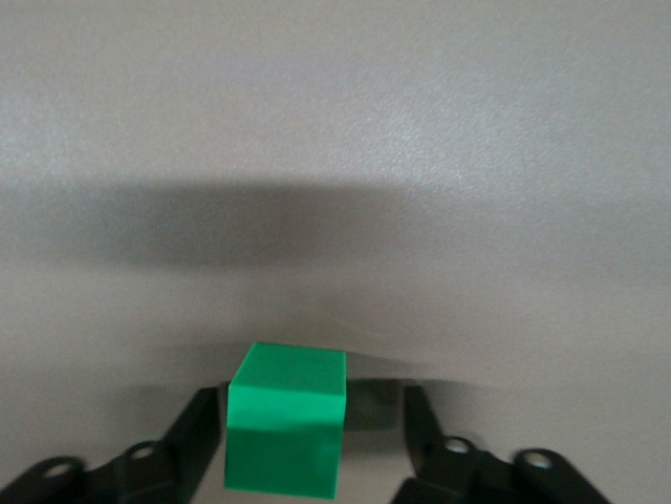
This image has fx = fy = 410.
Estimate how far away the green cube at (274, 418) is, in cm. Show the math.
Actual span ≈ 3.5 cm
Opposite edges: (227, 414), (344, 426)
Span in the image = sqrt((344 - 227)^2 + (426 - 414)^2) = 118 px
Depth = focal length * actual span / span in the image = 410 * 3.5 / 118 = 12.2 cm
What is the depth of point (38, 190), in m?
0.15
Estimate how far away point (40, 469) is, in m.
0.10
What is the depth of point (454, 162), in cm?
14.2
